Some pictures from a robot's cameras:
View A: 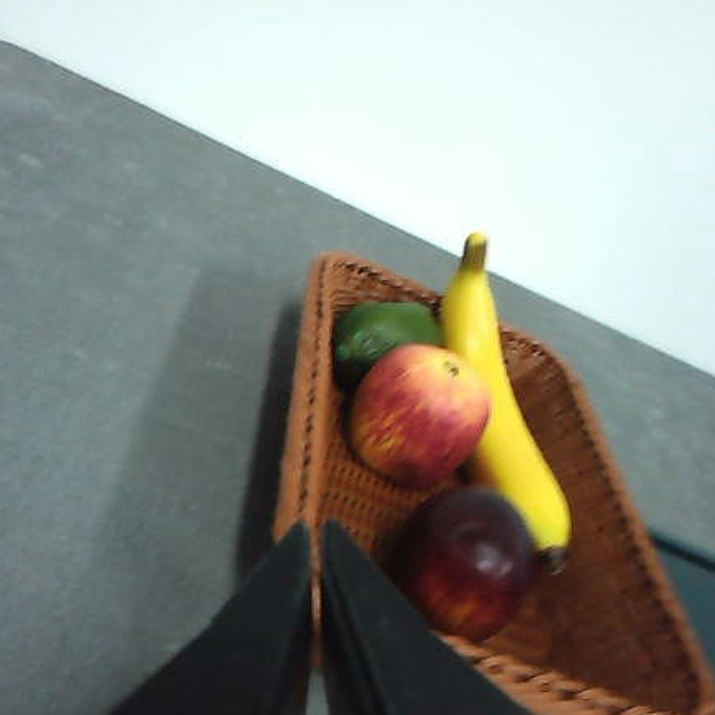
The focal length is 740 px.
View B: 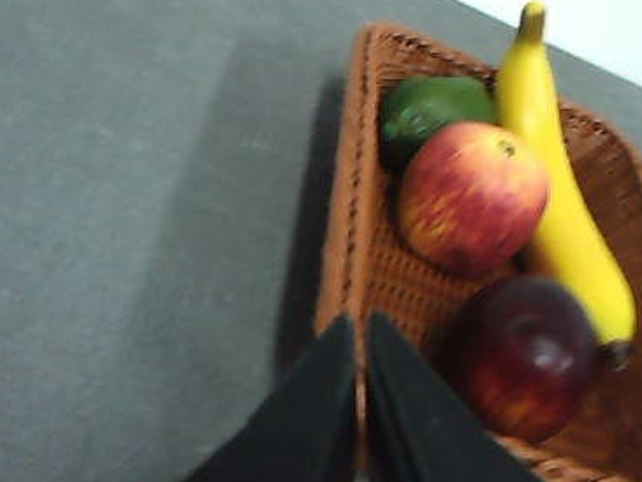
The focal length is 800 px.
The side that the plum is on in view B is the right.
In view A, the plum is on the right.
